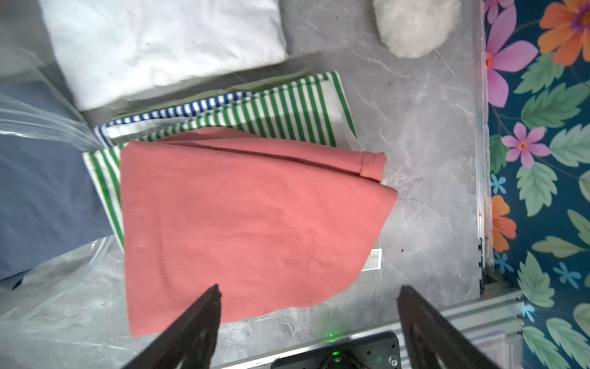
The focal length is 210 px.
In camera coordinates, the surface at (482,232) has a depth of 0.32 metres.
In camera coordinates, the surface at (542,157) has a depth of 0.27 metres.
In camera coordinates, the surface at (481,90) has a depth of 0.28 metres.
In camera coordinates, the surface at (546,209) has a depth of 0.28 metres.
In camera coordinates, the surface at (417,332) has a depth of 0.08 metres.
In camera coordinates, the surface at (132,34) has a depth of 0.21 metres.
